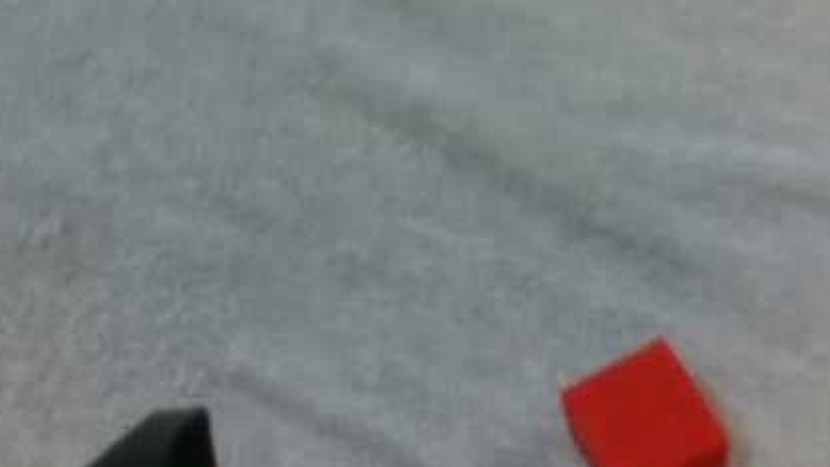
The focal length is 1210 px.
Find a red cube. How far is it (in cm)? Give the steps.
Location: (652, 440)
Endpoints: (587, 463), (704, 399)
Size in the image = √((704 − 587)² + (463 − 399)²) = 133 px
Real size ≈ 4.0 cm
Distance = focal length × real size ÷ size in the image = 1210 × 4.0 ÷ 133 = 36.4 cm
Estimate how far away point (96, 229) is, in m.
0.473
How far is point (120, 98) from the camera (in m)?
0.503
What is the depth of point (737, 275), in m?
0.424
